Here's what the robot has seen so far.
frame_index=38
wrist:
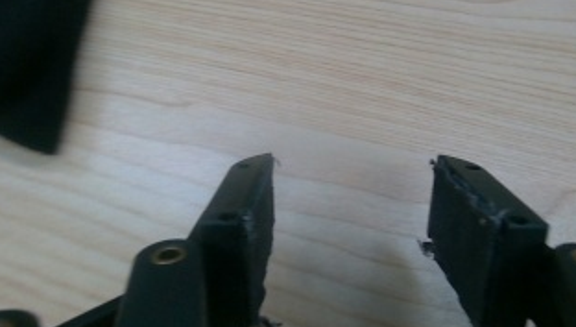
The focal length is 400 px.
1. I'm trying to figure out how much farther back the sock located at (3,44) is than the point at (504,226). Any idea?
3.8 inches
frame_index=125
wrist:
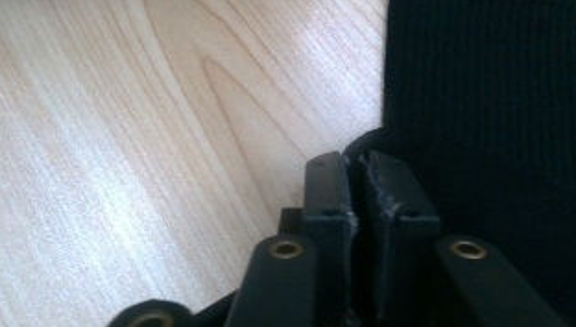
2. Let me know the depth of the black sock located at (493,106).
4.8 inches
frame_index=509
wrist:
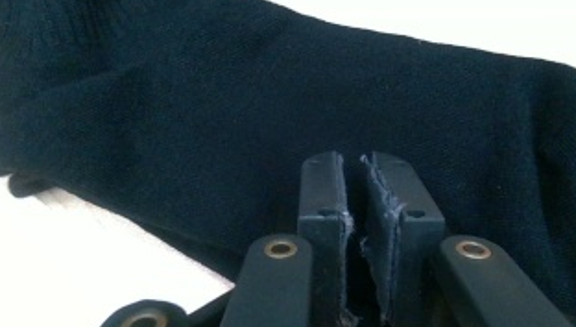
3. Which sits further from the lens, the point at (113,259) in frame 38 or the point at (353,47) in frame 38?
The point at (353,47) in frame 38
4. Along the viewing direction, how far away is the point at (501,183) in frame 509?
3.6 inches
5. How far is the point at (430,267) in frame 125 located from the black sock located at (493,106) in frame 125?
2.9 inches
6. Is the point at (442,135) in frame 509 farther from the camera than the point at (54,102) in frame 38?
No
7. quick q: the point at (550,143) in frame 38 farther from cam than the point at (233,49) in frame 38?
No
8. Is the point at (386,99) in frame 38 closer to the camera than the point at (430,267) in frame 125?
No
